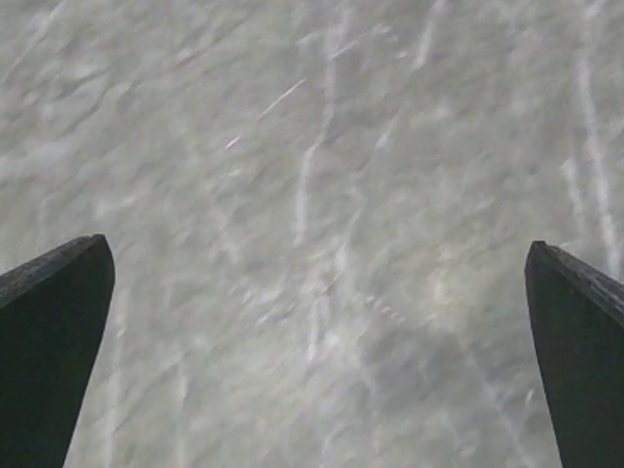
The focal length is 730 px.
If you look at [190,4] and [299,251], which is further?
[190,4]

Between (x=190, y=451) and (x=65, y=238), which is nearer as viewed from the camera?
(x=190, y=451)

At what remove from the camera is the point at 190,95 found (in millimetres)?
382

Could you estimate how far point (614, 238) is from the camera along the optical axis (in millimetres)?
326

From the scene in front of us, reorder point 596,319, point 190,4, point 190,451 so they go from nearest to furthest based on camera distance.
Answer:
point 596,319, point 190,451, point 190,4

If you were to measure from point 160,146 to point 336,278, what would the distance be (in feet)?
0.381

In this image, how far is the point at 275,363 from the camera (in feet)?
1.170

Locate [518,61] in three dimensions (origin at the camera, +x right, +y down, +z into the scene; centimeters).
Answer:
(10.0, -8.3, 34.4)

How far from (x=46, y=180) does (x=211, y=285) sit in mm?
110

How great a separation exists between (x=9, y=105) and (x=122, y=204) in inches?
3.58

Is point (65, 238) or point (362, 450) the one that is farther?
point (65, 238)

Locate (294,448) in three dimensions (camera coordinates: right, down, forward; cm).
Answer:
(-0.8, 9.9, 35.1)

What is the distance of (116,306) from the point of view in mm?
379

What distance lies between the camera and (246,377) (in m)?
0.360

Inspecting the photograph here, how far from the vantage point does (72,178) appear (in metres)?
0.392

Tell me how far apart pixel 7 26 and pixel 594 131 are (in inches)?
12.66

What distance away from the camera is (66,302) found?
130 mm

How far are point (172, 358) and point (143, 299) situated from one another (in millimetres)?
33

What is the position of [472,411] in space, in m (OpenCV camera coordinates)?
(0.072, 0.079, 0.334)

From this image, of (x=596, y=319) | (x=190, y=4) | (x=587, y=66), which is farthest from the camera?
(x=190, y=4)

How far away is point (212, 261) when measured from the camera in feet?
1.212

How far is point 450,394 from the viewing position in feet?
1.105

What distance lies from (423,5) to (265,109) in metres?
0.095
